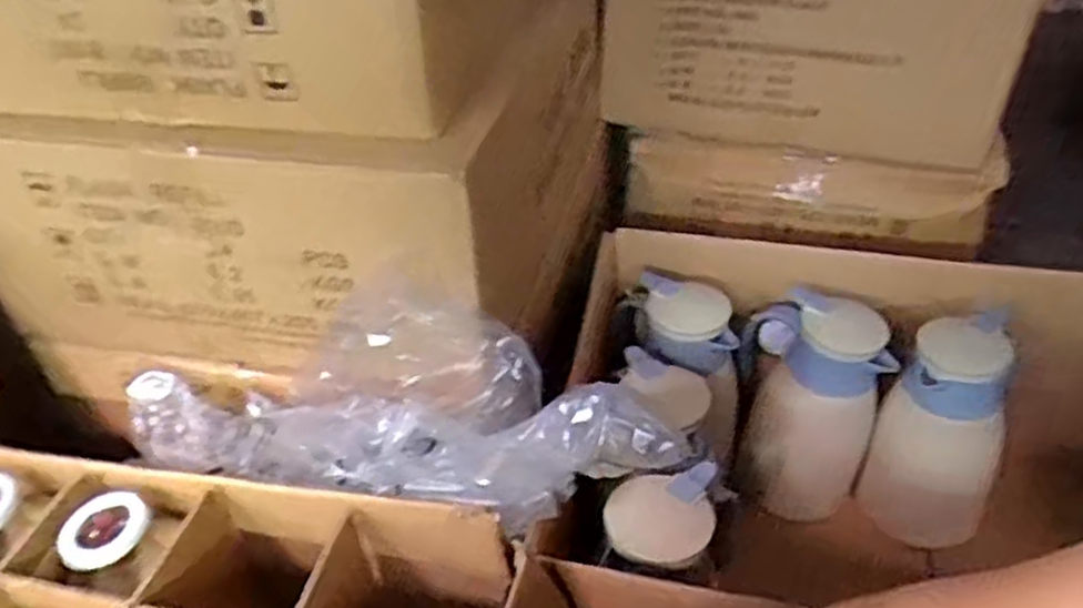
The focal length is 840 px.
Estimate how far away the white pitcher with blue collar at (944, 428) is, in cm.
90.1
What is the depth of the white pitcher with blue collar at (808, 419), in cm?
94.0
